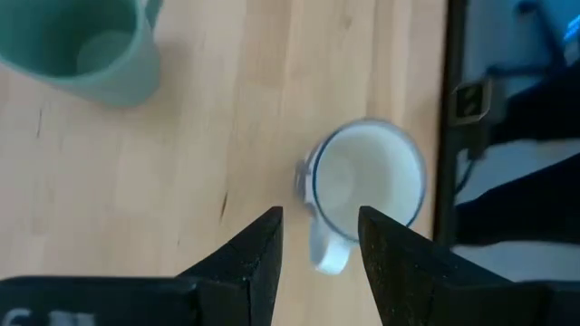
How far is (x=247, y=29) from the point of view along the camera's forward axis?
0.308 m

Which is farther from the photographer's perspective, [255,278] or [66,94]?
[66,94]

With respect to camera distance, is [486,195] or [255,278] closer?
[255,278]

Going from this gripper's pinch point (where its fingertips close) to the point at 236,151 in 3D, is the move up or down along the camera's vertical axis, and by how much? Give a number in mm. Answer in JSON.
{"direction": "up", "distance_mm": 34}

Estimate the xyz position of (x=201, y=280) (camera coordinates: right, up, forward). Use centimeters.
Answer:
(-1.1, -1.4, 3.6)

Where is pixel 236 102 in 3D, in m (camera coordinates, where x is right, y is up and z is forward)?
(-0.058, 0.065, 0.300)

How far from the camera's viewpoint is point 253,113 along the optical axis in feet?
0.996

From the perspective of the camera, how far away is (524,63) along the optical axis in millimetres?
382

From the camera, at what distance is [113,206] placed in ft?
0.874

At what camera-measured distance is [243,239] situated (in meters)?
0.077

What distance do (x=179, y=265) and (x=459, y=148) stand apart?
0.333 meters

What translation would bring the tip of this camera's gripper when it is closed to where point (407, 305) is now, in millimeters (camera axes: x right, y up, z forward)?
(17, -14, -40)

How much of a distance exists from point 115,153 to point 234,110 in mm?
117

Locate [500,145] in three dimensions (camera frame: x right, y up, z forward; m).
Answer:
(0.250, 0.025, 0.349)

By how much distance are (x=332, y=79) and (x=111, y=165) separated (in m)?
0.240

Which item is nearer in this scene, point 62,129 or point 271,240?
point 271,240

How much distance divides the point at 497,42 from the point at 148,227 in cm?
47.3

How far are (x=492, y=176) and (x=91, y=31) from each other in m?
0.445

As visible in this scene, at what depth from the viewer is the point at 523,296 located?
0.127ft

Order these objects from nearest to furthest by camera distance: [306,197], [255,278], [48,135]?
1. [255,278]
2. [306,197]
3. [48,135]

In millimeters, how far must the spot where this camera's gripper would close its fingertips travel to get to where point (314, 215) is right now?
108

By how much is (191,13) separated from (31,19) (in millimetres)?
136

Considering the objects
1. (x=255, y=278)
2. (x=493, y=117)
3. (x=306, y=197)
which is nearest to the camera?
(x=255, y=278)

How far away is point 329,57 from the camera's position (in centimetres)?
33.0

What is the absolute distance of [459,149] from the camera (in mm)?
345

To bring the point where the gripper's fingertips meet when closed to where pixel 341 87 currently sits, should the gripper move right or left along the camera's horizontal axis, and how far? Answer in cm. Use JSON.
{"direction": "right", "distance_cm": 4.5}

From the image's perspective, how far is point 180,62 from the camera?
0.289 metres
